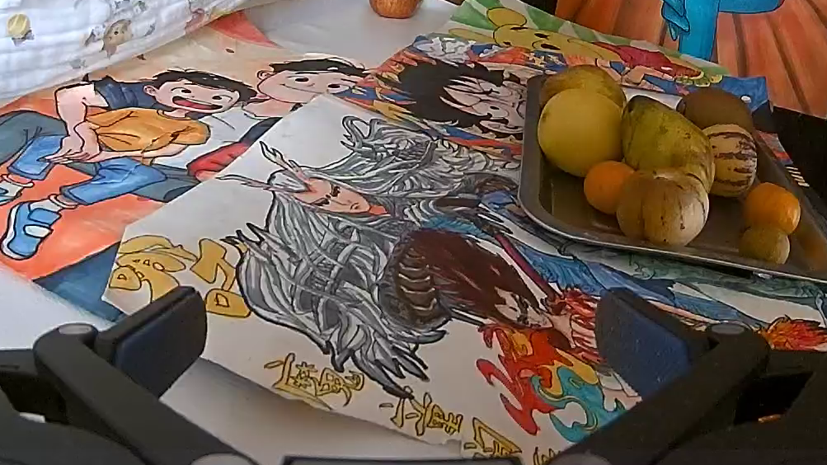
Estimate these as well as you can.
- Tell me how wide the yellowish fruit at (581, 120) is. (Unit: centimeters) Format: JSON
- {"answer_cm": 5}
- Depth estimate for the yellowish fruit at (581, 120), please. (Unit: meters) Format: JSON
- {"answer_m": 0.36}
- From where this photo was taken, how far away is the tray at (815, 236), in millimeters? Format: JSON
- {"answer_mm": 310}
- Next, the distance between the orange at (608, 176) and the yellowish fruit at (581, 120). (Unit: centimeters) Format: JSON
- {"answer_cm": 4}
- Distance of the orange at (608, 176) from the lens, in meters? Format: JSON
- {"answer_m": 0.33}
